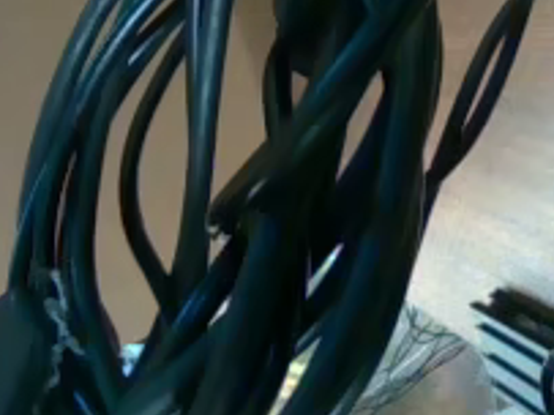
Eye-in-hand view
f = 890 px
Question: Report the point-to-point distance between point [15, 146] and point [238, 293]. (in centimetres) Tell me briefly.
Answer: The segment joining point [15, 146] and point [238, 293] has a length of 65.0 centimeters.

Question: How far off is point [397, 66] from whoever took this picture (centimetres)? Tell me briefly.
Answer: Along the camera's viewing axis, point [397, 66] is 11.5 centimeters out.

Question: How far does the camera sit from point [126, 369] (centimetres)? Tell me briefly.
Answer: Seen from the camera, point [126, 369] lies at a depth of 14.2 centimeters.

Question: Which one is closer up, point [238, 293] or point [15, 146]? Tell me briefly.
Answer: From the camera's viewpoint, the closer of point [238, 293] and point [15, 146] is point [238, 293].

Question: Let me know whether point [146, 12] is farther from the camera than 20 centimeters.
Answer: no

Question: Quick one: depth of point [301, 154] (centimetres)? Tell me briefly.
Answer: The distance from the camera to point [301, 154] is 11.7 centimeters.

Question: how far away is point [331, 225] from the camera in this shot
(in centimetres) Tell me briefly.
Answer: From the lens, point [331, 225] is about 12.2 centimeters away.

